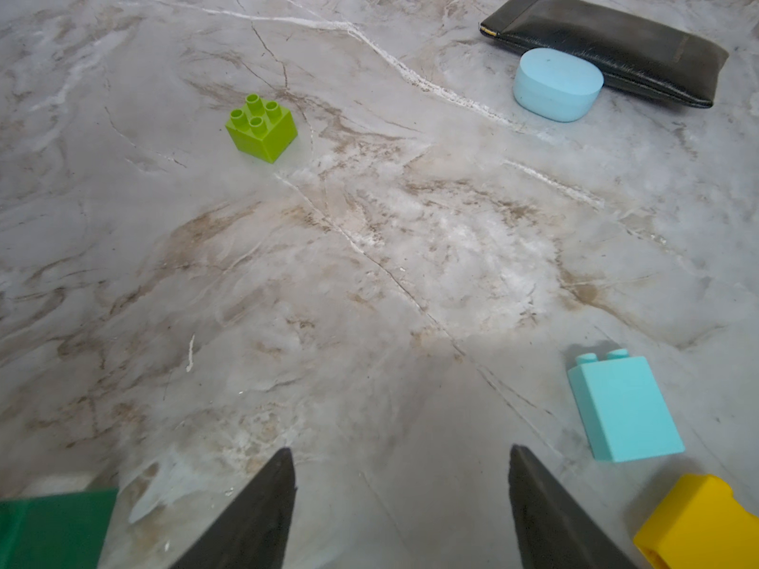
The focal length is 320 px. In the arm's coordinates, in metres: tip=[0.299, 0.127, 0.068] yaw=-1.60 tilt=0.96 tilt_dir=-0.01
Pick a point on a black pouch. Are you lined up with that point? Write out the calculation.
Black pouch: pixel (610, 49)
Going straight down, the gripper lands at: (409, 465)
Error right in the picture ≈ 0.149 m
Error up in the picture ≈ 0.251 m
Picture right, in the arm's axes = (cos(yaw), sin(yaw)) = (cos(-1.60), sin(-1.60)) = (-0.029, -1.000)
Picture up, in the arm's axes = (-sin(yaw), cos(yaw)) = (1.000, -0.029)
Move = error right · picture right + error up · picture up = 0.149 · (-0.029, -1.000) + 0.251 · (1.000, -0.029) = (0.247, -0.156) m
Target = tip + move = (0.299, 0.127) + (0.247, -0.156) = (0.546, -0.029) m
Length of the move = √(0.247² + (-0.156)²) = 0.292 m
Lined up (within 0.02 m)? 0.292 ≥ 0.02, so no
